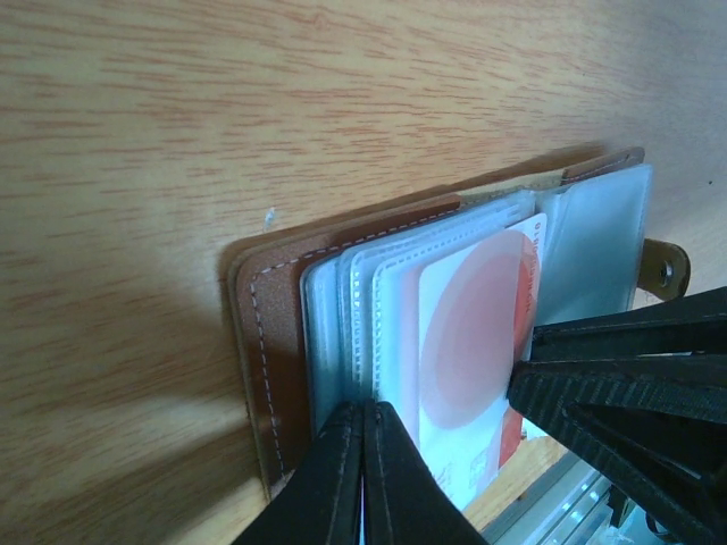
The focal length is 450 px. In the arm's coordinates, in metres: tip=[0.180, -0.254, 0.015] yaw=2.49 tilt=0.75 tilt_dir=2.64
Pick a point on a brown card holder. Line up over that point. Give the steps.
Brown card holder: at (266, 273)
Where the gripper would land: (337, 407)
Offset right in the image: about -0.016 m
Offset up in the image: about 0.038 m
Image right, in the arm's axes = (cos(yaw), sin(yaw)) = (cos(2.49), sin(2.49)) = (-0.795, 0.606)
Image up, in the arm's axes = (-sin(yaw), cos(yaw)) = (-0.606, -0.795)
Move = offset right * image right + offset up * image up = -0.016 * (-0.795, 0.606) + 0.038 * (-0.606, -0.795) = (-0.010, -0.040) m
Goal = tip + move = (0.180, -0.254) + (-0.010, -0.040) = (0.170, -0.294) m
Length of the move = sqrt((-0.010)^2 + (-0.040)^2) = 0.041 m
Lined up to begin with (within 0.02 m)? 0.041 >= 0.02, so no
